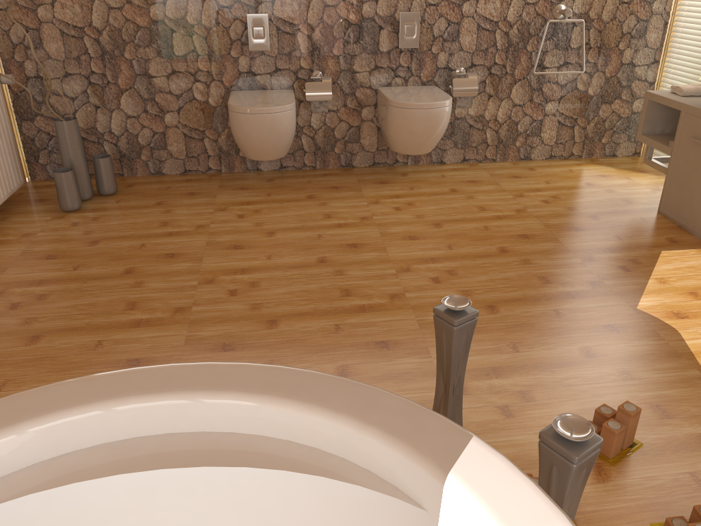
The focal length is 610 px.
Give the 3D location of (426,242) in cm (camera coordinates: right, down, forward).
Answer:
(36, -10, 288)

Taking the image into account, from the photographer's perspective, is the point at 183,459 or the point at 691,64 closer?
the point at 183,459

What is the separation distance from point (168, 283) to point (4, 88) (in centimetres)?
187

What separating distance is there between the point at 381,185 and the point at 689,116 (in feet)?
5.33

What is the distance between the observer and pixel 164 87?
11.7 ft

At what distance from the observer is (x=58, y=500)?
760mm

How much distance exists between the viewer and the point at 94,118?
11.8 ft

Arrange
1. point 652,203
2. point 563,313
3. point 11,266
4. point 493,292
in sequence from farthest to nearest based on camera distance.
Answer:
point 652,203 > point 11,266 > point 493,292 > point 563,313

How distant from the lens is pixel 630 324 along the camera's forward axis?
7.25ft

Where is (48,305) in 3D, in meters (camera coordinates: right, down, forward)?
(-1.17, 0.17, 2.35)

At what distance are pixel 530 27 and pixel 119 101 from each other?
2485 mm

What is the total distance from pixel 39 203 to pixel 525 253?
2.61m

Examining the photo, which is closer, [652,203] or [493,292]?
[493,292]

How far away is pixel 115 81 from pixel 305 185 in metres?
1.24

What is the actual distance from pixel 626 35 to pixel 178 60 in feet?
8.94

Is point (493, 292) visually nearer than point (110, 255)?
Yes

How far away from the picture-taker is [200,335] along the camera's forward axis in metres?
2.15

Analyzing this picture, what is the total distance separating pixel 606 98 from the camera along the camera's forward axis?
3.92m

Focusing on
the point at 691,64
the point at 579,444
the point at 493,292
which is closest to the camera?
the point at 579,444

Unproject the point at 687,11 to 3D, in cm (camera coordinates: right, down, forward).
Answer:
(201, -150, 361)

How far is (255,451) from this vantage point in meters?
0.75

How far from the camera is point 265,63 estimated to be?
357 centimetres

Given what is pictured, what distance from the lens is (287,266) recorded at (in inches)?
104
